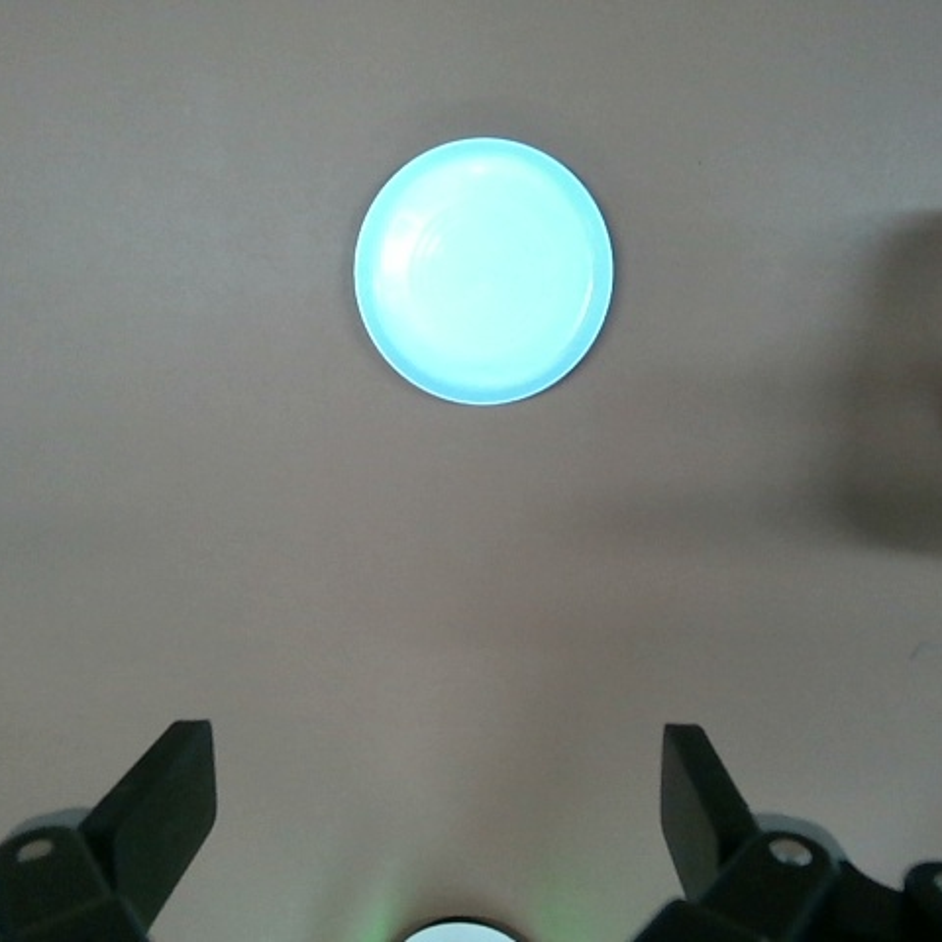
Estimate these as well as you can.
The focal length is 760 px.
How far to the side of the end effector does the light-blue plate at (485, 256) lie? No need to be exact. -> Right: 1 centimeter
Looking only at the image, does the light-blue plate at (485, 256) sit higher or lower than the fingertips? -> Higher
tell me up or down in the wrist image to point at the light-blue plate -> Up
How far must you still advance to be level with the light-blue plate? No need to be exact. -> 40 centimeters
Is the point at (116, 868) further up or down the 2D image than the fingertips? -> Down
